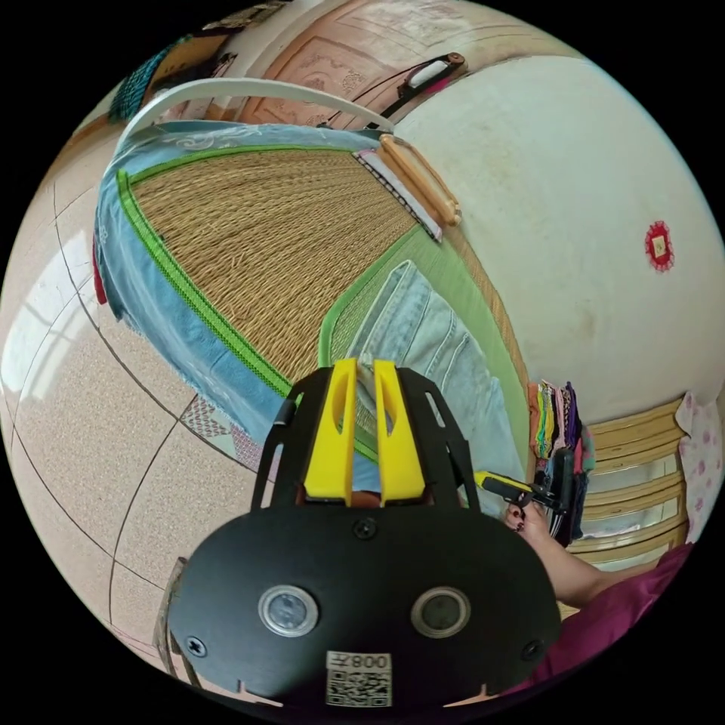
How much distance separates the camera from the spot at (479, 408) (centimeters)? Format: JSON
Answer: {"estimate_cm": 60.9}
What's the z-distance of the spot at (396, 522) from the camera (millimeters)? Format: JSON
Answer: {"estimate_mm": 49}
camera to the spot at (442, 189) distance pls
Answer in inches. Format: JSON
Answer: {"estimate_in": 35.3}
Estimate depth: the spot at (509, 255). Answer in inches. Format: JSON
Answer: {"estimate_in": 41.2}
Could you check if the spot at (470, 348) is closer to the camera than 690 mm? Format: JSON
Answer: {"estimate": true}
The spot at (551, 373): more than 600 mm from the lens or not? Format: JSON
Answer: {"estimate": true}
